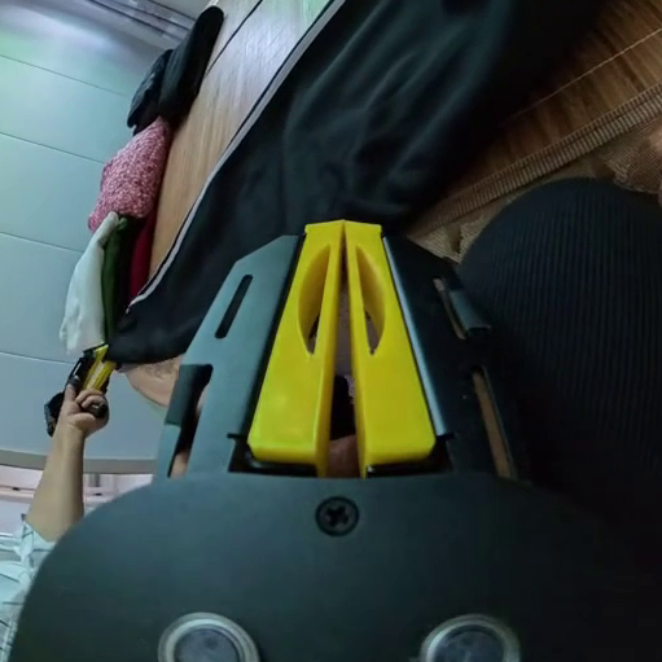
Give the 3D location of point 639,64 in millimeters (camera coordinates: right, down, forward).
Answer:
(198, -152, 132)

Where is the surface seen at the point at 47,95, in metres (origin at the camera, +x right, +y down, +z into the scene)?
(-2.046, -1.487, 1.692)

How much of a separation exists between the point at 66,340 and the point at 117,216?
49.5cm

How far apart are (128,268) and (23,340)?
47.41 inches

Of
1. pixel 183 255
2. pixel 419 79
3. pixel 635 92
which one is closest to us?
pixel 635 92

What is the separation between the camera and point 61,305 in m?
1.79

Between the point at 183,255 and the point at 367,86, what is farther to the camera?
the point at 183,255

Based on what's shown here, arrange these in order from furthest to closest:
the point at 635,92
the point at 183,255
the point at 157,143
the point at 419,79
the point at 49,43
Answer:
1. the point at 49,43
2. the point at 157,143
3. the point at 183,255
4. the point at 419,79
5. the point at 635,92

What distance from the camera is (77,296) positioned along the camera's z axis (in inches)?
43.18

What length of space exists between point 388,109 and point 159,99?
1262mm

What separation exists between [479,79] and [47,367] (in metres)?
2.31

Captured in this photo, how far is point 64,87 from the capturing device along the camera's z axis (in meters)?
1.77

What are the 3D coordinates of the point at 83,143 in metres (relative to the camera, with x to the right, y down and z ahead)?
(-1.724, -1.166, 1.896)

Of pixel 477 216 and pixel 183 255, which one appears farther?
pixel 183 255

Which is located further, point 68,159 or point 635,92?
point 68,159

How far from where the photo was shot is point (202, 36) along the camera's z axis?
973mm

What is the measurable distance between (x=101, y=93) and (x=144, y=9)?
0.80 m

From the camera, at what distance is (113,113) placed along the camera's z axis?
6.668 feet

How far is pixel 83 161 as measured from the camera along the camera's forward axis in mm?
1901

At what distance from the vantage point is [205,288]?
1.933 ft

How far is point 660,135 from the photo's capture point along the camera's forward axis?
0.14 m

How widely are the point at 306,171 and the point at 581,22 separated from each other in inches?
12.03

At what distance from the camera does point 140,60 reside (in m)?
2.15
